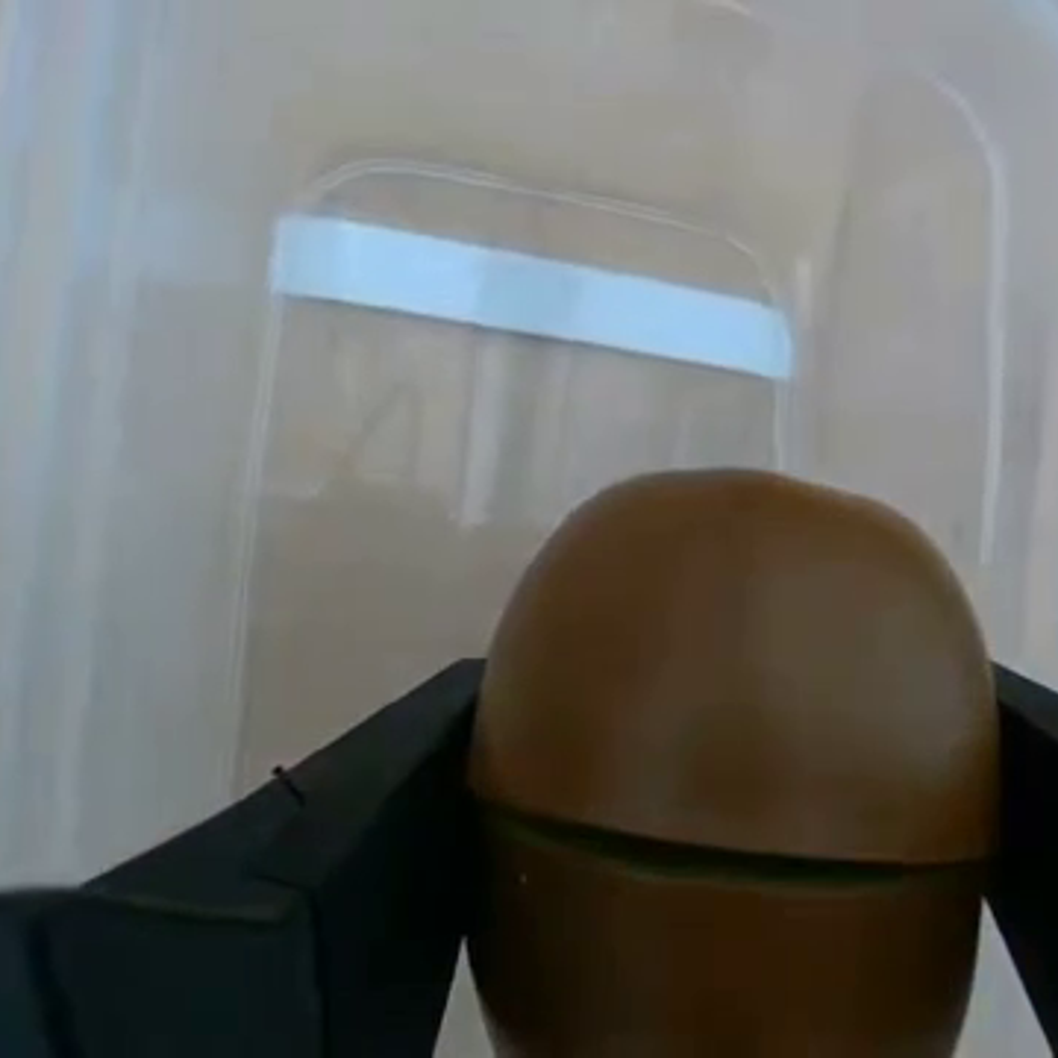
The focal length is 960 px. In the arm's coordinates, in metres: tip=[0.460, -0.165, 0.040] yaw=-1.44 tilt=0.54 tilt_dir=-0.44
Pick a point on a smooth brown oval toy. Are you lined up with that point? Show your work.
Smooth brown oval toy: at (733, 750)
Spot straight below the gripper: (711, 697)
Gap right in the image ~ -0.012 m (as if seen from straight overhead; perspective puts the point's pixel right of the landing spot)
Gap up in the image ~ -0.001 m
Image right, in the arm's axes = (cos(yaw), sin(yaw)) = (cos(-1.44), sin(-1.44)) = (0.130, -0.991)
Image up, in the arm's axes = (-sin(yaw), cos(yaw)) = (0.991, 0.130)
Move = gap right * image right + gap up * image up = -0.012 * (0.130, -0.991) + (-0.001) * (0.991, 0.130) = (-0.003, 0.012) m
Target = tip + move = (0.460, -0.165) + (-0.003, 0.012) = (0.457, -0.153) m
Distance to move = sqrt((-0.003)**2 + 0.012**2) = 0.012 m
Lined up (within 0.02 m)? 0.012 < 0.02, so yes
